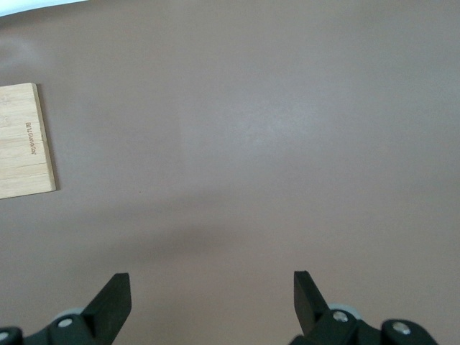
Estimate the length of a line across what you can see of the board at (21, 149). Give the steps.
Physical span ≈ 23.4 cm
Edge pixels: (12, 86), (28, 194)
Span in the image = √((28 - 12)² + (194 - 86)²) = 109 px
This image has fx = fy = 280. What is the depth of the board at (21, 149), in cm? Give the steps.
Depth = focal length · physical span / span in the image = 280 · 23.4 / 109 = 60.1 cm
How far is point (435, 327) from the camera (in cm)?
64.6
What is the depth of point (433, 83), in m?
0.608
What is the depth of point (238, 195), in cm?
62.3
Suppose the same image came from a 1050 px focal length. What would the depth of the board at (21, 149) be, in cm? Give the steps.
Depth = focal length · physical span / span in the image = 1050 · 23.4 / 109 = 225.4 cm
